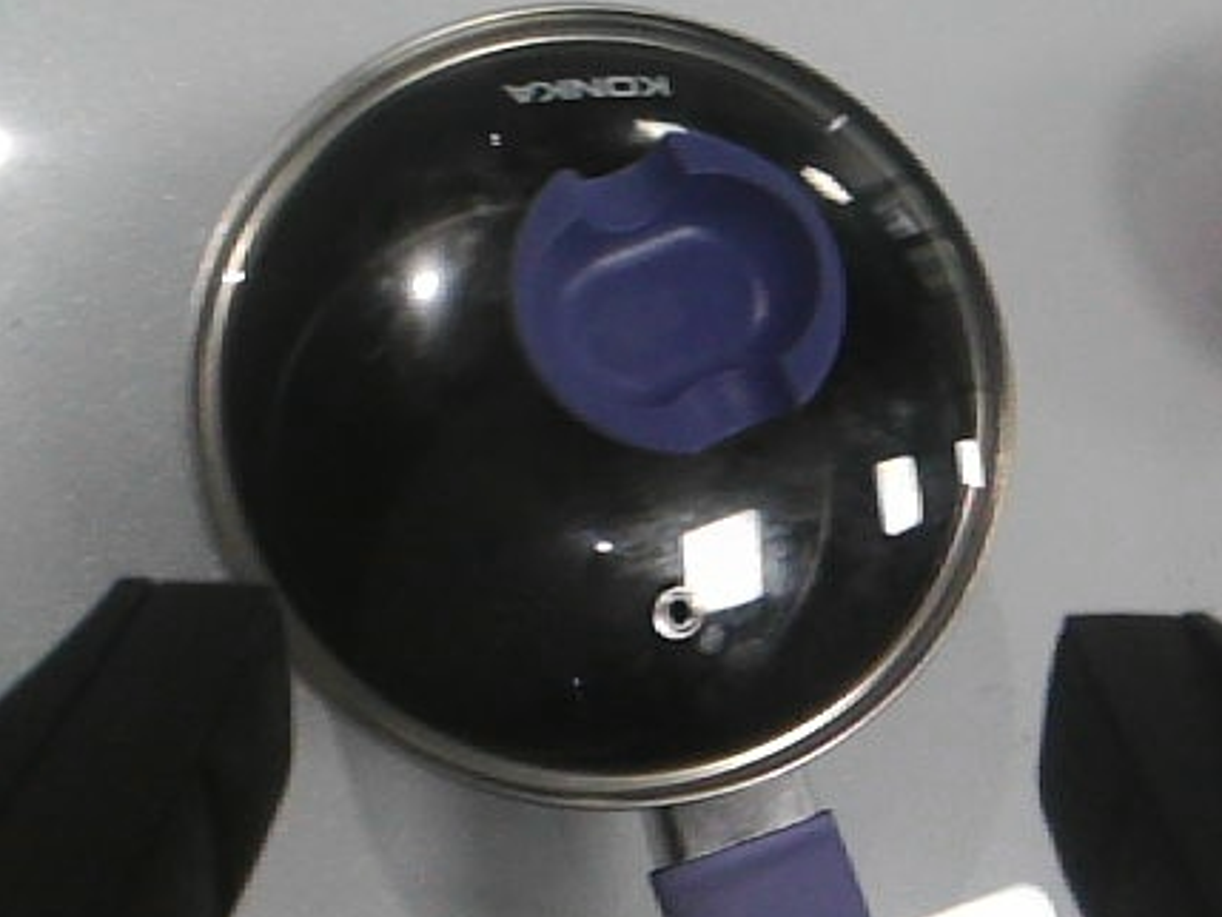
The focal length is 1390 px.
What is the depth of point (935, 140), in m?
0.436
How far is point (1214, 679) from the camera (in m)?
0.096
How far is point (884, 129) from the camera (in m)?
0.328
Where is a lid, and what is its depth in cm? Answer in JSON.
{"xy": [605, 357], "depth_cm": 24.3}
